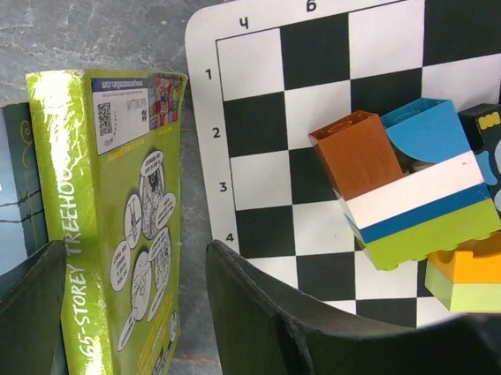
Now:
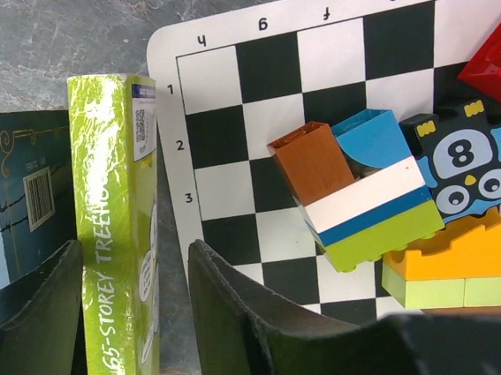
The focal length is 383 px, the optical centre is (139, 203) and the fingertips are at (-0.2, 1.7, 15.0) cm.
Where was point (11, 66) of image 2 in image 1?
[47, 48]
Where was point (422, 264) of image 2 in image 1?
[473, 266]
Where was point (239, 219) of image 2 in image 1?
[275, 210]
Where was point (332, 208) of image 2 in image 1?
[377, 203]
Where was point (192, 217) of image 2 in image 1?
[225, 206]
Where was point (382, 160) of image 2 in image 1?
[435, 154]
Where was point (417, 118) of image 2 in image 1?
[480, 109]
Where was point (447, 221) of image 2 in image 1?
out of view
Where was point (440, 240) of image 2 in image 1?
[496, 242]
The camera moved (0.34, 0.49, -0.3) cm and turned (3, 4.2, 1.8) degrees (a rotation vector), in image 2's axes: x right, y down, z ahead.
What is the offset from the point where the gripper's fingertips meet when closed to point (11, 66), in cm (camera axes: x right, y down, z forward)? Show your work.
Same point in image 1: (47, 48)
Lens distortion: small
Without the rotation = (47, 48) rotated by (-3, -4.2, -1.8) degrees = (14, 71)
Parallax in y = 71 - 66 = 5 px, too small to triangulate
Estimated depth: about 26.4 cm
Right of the camera = (x - centre x) * depth / focal length = (11 - 139) * 26.4 / 383 = -8.8 cm
Down from the camera = (y - centre y) * depth / focal length = (66 - 203) * 26.4 / 383 = -9.4 cm
From the fingertips = (right, down, depth) - fingertips = (-8.8, -9.4, 26.4) - (-0.2, 1.7, 15.0) = (-8.6, -11.1, 11.4) cm
Is that point where the fingertips would close? no
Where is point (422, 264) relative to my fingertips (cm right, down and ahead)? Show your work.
Same point in image 1: (473, 266)
Lens distortion: small
Without the rotation = (473, 266) rotated by (-3, -4.2, -1.8) degrees = (431, 273)
Parallax in x = 431 - 422 = 9 px, too small to triangulate
Estimated depth: about 22.5 cm
Right of the camera: about 16.8 cm
Down from the camera: about 3.6 cm
From the fingertips = (right, down, depth) - fingertips = (16.8, 3.6, 22.5) - (-0.2, 1.7, 15.0) = (17.0, 1.9, 7.5) cm
Is that point where the fingertips would close? no
